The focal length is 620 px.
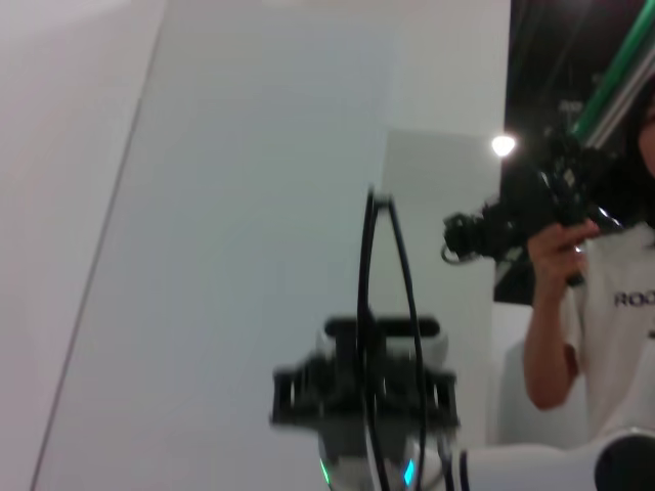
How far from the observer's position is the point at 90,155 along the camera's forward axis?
0.850 meters

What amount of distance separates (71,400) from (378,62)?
2.323 feet

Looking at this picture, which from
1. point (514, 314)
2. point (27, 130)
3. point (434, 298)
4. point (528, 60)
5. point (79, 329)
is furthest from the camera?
point (528, 60)

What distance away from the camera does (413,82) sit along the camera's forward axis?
211.5 cm

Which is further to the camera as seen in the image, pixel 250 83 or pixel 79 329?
pixel 250 83

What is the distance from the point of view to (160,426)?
2.646ft

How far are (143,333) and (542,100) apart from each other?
4449 mm

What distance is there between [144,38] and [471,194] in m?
1.299

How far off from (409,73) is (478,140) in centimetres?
32.7

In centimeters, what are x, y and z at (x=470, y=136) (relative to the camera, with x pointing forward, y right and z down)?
(207.8, 49.6, -37.2)

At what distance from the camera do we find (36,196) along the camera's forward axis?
0.735 m

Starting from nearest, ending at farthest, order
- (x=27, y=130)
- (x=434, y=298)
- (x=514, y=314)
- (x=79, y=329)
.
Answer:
(x=27, y=130), (x=79, y=329), (x=434, y=298), (x=514, y=314)

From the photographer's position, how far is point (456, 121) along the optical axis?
6.833 feet

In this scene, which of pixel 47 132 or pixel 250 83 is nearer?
pixel 47 132

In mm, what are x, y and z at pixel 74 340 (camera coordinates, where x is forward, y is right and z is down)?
(839, -329, 123)

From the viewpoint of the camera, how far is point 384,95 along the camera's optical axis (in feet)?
3.409

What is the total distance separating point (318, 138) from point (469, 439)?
1119 mm

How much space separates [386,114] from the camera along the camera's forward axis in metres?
1.025

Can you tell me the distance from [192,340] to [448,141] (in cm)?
144.3

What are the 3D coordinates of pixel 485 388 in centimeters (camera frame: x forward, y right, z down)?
(181.5, 47.7, 40.6)

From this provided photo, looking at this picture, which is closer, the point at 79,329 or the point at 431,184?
the point at 79,329

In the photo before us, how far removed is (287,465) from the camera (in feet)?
2.610

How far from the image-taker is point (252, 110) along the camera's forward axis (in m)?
1.001
